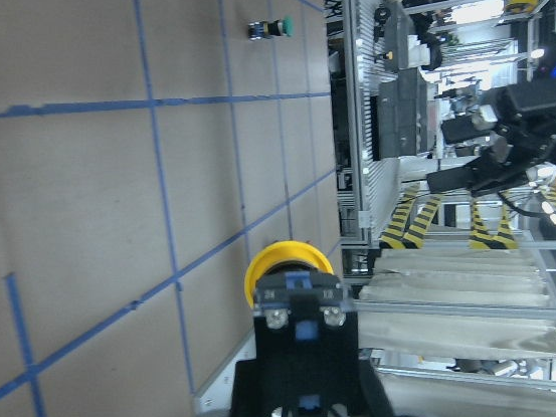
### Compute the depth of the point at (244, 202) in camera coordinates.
88.1 centimeters, roughly.

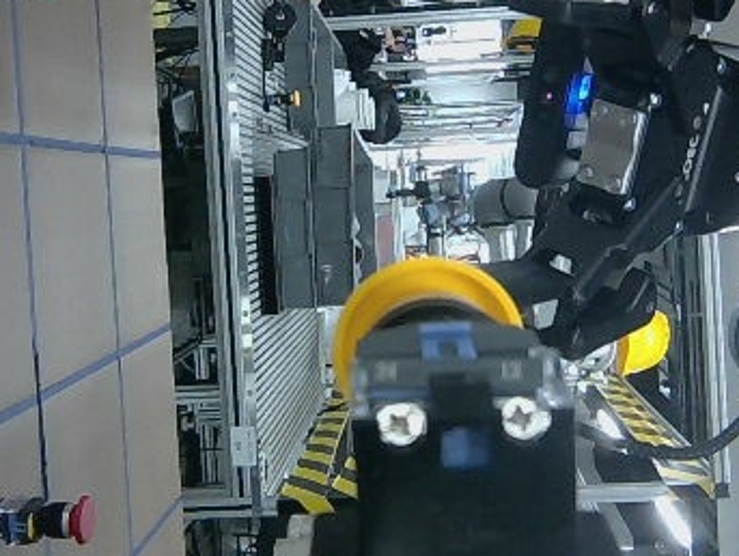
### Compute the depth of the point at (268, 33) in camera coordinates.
222.7 centimeters, roughly.

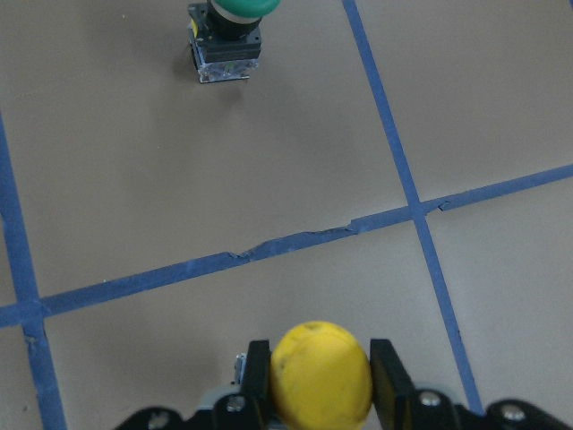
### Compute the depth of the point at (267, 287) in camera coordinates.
24.7 centimeters, roughly.

